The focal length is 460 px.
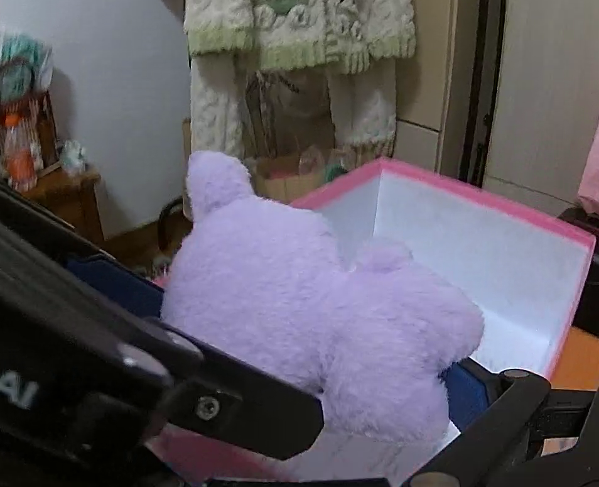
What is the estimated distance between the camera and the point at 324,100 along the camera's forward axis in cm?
134.1

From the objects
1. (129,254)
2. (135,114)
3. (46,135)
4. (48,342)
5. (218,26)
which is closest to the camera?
(48,342)

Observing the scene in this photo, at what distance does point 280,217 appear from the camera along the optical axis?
14.6cm

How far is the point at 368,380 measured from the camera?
0.118 meters

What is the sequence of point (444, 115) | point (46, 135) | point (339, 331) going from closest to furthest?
1. point (339, 331)
2. point (46, 135)
3. point (444, 115)

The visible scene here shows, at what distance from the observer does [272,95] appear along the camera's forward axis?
57.87 inches

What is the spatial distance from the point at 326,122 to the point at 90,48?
0.759m

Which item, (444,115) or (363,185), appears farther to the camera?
(444,115)

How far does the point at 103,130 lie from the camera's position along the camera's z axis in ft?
4.476

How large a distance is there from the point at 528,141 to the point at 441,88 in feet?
0.989

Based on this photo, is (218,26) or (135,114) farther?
(135,114)

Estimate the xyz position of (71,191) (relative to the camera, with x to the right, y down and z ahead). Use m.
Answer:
(-0.532, -0.121, 0.998)

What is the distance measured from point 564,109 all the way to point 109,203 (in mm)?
1365

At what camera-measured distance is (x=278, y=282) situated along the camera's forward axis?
13.4 cm

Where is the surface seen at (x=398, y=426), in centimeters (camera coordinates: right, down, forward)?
(2.6, 4.8, 11.5)

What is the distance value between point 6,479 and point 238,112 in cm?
100.3

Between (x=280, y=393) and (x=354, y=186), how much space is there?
1.025 ft

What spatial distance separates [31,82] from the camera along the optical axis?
105.0 centimetres

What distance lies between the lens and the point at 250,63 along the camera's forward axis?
3.025 feet

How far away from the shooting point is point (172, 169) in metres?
1.610

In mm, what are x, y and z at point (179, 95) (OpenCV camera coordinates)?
(-406, -504, 1504)

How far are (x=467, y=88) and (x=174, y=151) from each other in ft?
3.255
